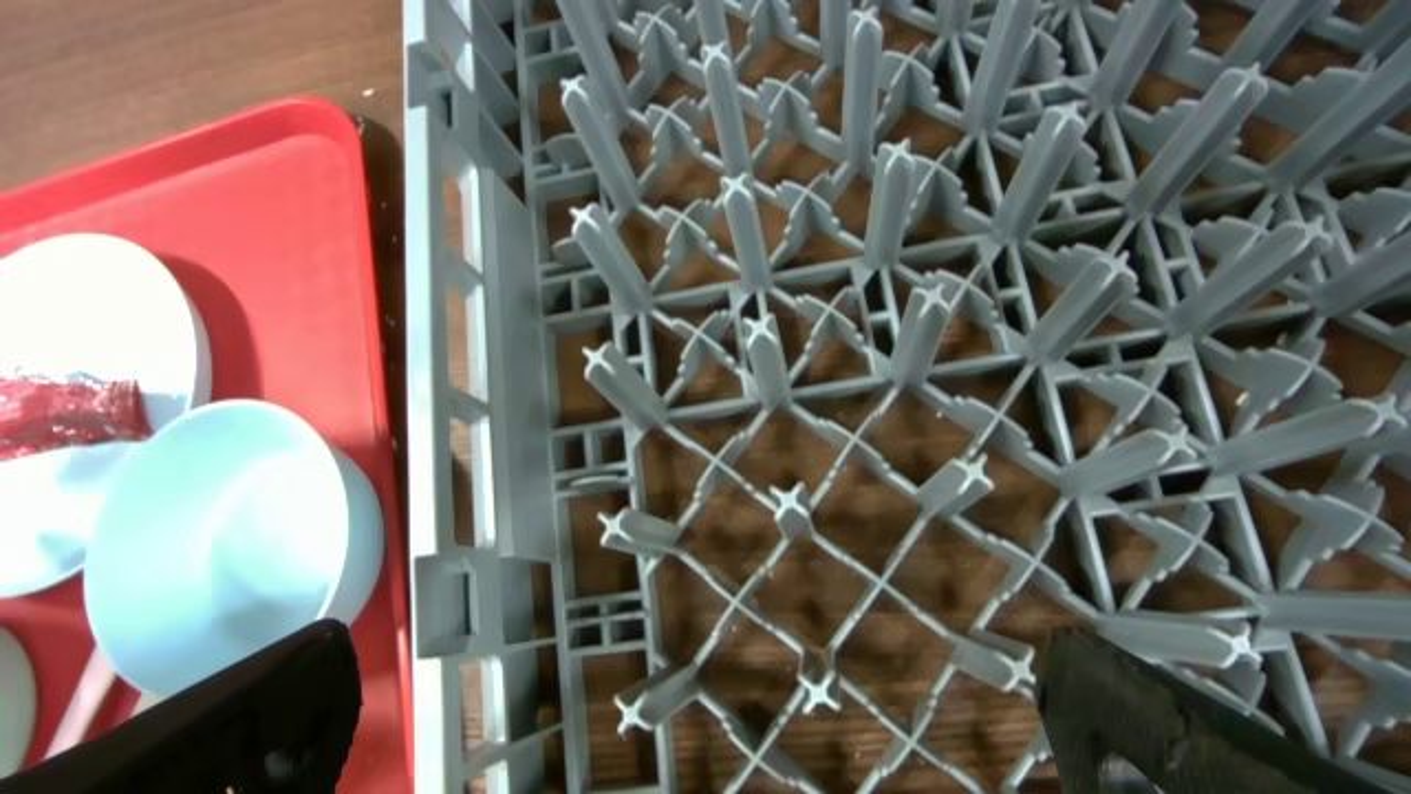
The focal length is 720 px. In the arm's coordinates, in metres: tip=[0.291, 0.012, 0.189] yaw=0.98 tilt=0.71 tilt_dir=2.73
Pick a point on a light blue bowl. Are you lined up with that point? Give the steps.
Light blue bowl: at (221, 550)
Spot straight below the gripper: (775, 616)
Gap right in the picture ≈ -0.249 m
Gap up in the picture ≈ 0.025 m
Picture right, in the arm's axes = (cos(yaw), sin(yaw)) = (cos(0.98), sin(0.98)) = (0.557, 0.830)
Picture up, in the arm's axes = (-sin(yaw), cos(yaw)) = (-0.830, 0.557)
Move = gap right * picture right + gap up * picture up = -0.249 * (0.557, 0.830) + 0.025 * (-0.830, 0.557) = (-0.159, -0.193) m
New position = tip + move = (0.291, 0.012) + (-0.159, -0.193) = (0.132, -0.181) m
Distance to move = sqrt((-0.159)^2 + (-0.193)^2) = 0.250 m
Lined up (within 0.02 m)? 0.250 >= 0.02, so no
